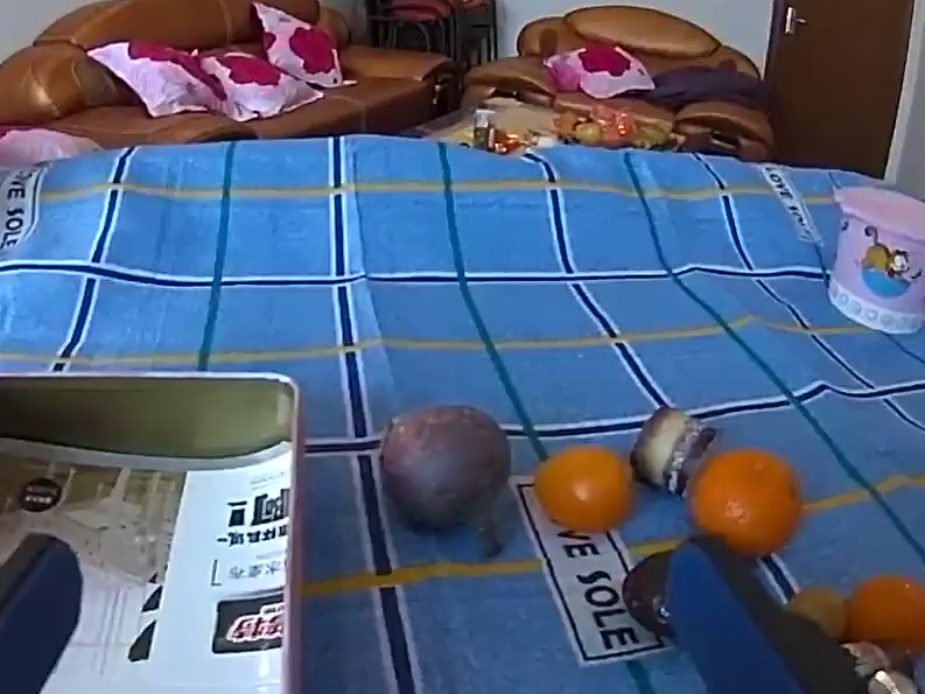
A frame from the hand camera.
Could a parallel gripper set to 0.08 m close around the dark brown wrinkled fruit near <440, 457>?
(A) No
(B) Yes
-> B
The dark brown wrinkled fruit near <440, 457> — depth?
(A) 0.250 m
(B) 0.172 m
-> A
